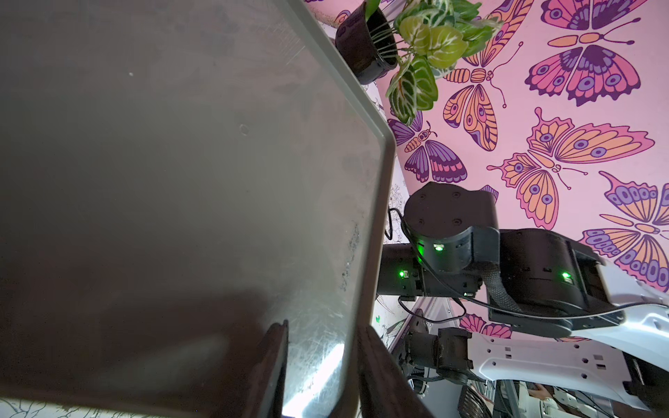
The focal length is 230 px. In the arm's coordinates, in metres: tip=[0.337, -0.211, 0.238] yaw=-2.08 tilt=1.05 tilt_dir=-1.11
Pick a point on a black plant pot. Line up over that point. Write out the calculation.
Black plant pot: pixel (354, 44)
Where the gripper would land: (293, 331)
Gap right in the image ≈ 0.125 m
Gap up in the image ≈ 0.322 m
Image right, in the arm's axes = (cos(yaw), sin(yaw)) = (cos(-2.08), sin(-2.08)) = (-0.487, -0.873)
Image up, in the arm's axes = (-sin(yaw), cos(yaw)) = (0.873, -0.487)
Move = gap right * image right + gap up * image up = 0.125 * (-0.487, -0.873) + 0.322 * (0.873, -0.487) = (0.220, -0.266) m
Goal = tip + move = (0.337, -0.211) + (0.220, -0.266) = (0.557, -0.477) m
Distance to move = sqrt(0.220^2 + (-0.266)^2) = 0.345 m
Lined up already (within 0.02 m)? 0.345 >= 0.02, so no
